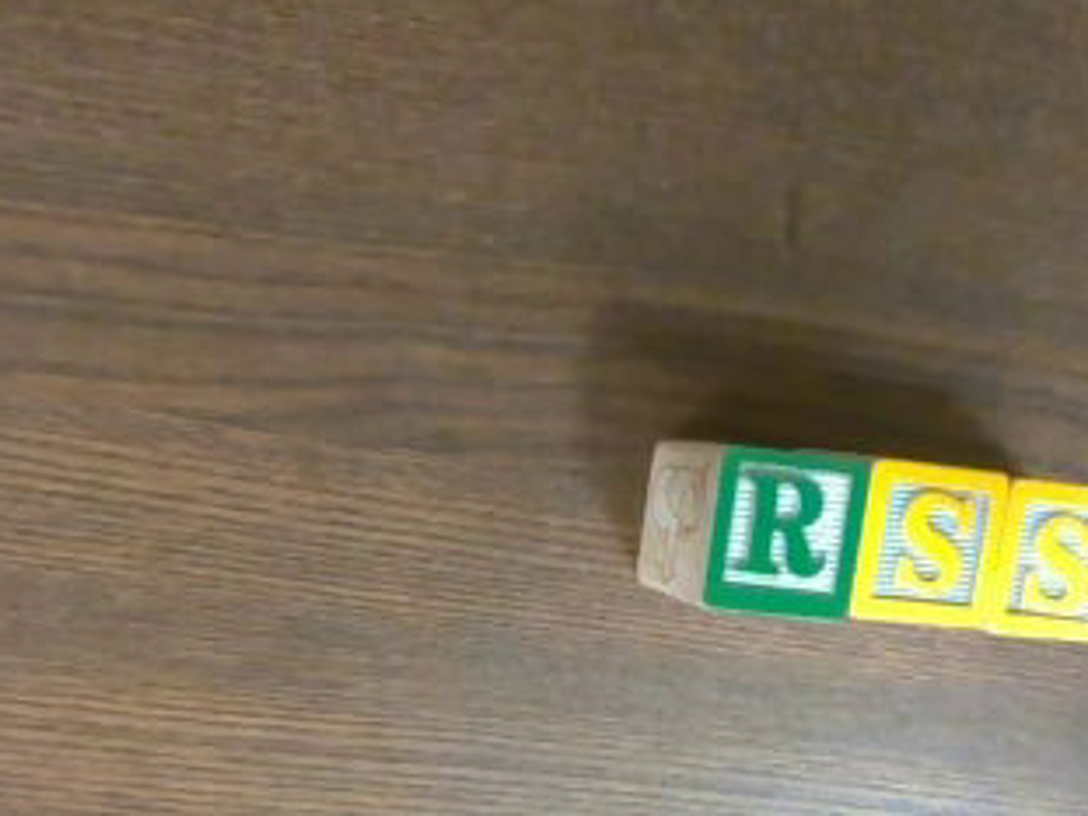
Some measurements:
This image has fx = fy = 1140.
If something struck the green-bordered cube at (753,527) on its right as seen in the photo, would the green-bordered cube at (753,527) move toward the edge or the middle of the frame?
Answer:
The middle.
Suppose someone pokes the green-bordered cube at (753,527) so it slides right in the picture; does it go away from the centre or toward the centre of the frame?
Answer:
Away from the centre.
